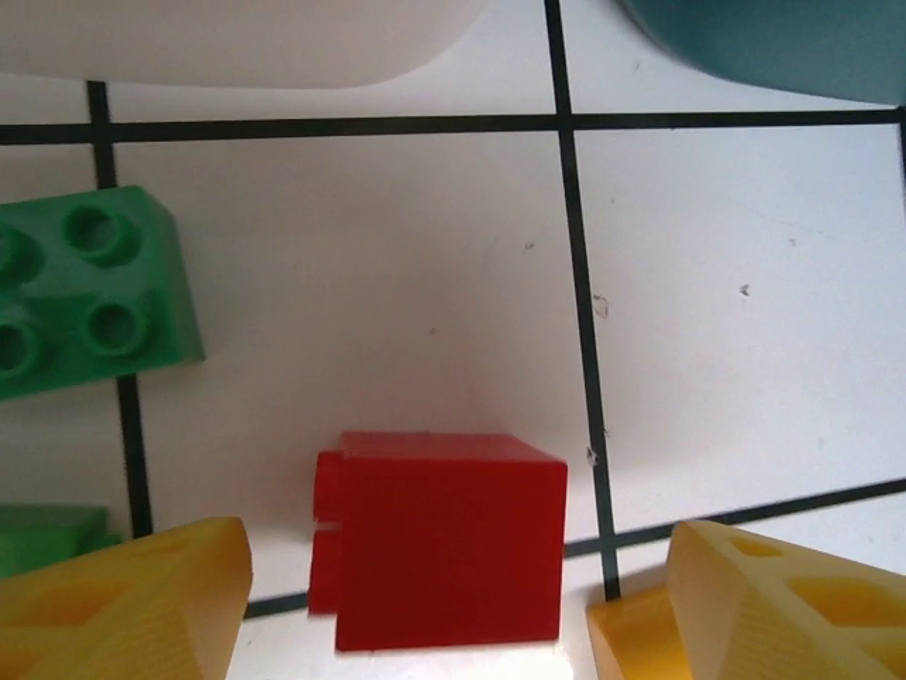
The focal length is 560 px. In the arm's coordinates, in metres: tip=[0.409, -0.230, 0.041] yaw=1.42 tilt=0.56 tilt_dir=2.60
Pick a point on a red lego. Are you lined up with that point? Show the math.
Red lego: pixel (450, 539)
Where the gripper would land: (458, 547)
Gap right in the picture ≈ -0.001 m
Gap up in the picture ≈ 0.002 m
Picture right, in the arm's axes = (cos(yaw), sin(yaw)) = (cos(1.42), sin(1.42)) = (0.150, 0.989)
Picture up, in the arm's axes = (-sin(yaw), cos(yaw)) = (-0.989, 0.150)
Move = gap right · picture right + gap up · picture up = -0.001 · (0.150, 0.989) + 0.002 · (-0.989, 0.150) = (-0.002, -0.001) m
Goal = tip + move = (0.409, -0.230) + (-0.002, -0.001) = (0.407, -0.231) m
Distance to move = √((-0.002)² + (-0.001)²) = 0.002 m
Lined up (within 0.02 m)? 0.002 < 0.02, so yes
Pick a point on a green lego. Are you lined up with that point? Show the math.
Green lego: pixel (87, 291)
Where the gripper would land: (458, 547)
Gap right in the picture ≈ -0.061 m
Gap up in the picture ≈ 0.042 m
Picture right, in the arm's axes = (cos(yaw), sin(yaw)) = (cos(1.42), sin(1.42)) = (0.150, 0.989)
Picture up, in the arm's axes = (-sin(yaw), cos(yaw)) = (-0.989, 0.150)
Move = gap right · picture right + gap up · picture up = -0.061 · (0.150, 0.989) + 0.042 · (-0.989, 0.150) = (-0.051, -0.054) m
Goal = tip + move = (0.409, -0.230) + (-0.051, -0.054) = (0.358, -0.284) m
Distance to move = √((-0.051)² + (-0.054)²) = 0.074 m
Lined up (within 0.02 m)? 0.074 ≥ 0.02, so no
